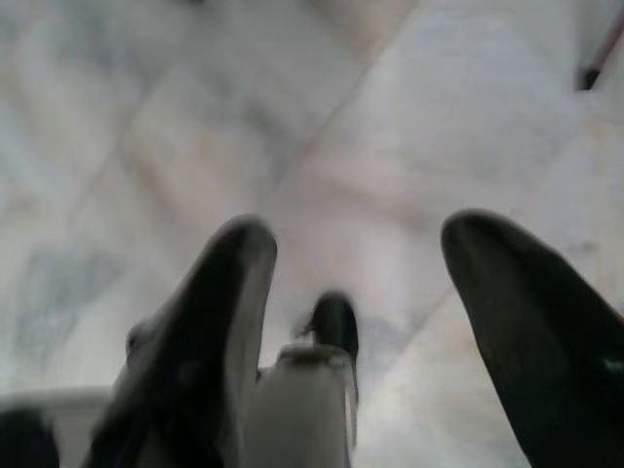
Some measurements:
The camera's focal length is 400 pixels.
The z-distance from the camera to the spot at <377, 137> is 615 mm.
Relative to the camera, the spot at <58, 385> sits at a depth of 683 mm.
The spot at <3, 140> sits 775 mm from the camera.
From the spot at <239, 203> to the spot at <58, 385> it is 460 mm.
The photo places the spot at <239, 203> at a depth of 637 mm.
Measured in 3D, the distance from the spot at <377, 137> to the spot at <574, 211> is 317 mm.
The actual distance between the spot at <116, 247> and the spot at <358, 331> is close to 431 mm.
The camera sees the spot at <358, 331> at a depth of 605 mm.
